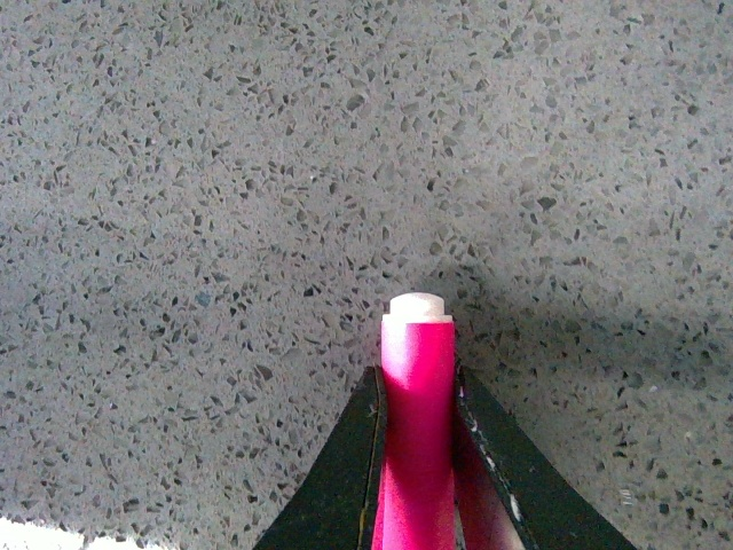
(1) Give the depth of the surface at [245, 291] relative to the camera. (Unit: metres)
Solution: 0.111m, roughly.
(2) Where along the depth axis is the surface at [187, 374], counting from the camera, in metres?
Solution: The depth is 0.112m.
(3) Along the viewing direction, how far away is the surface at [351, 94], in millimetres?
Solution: It's 111mm away.
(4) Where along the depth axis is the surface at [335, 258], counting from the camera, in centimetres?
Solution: Close to 10.8cm.
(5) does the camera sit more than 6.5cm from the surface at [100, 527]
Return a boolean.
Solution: True
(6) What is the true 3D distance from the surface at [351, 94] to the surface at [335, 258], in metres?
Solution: Best guess: 0.040m.
